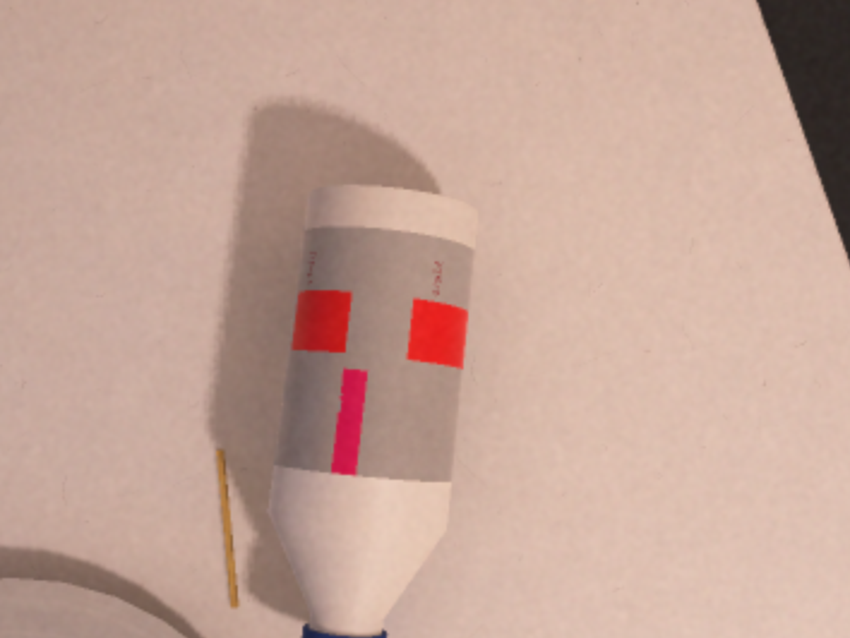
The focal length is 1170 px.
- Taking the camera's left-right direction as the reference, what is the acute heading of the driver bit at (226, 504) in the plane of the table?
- 83 deg
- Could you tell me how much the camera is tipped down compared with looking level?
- 84 deg
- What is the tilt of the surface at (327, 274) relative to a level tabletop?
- 35 deg
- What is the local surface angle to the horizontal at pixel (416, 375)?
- 32 deg
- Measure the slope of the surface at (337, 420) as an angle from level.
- 15 deg
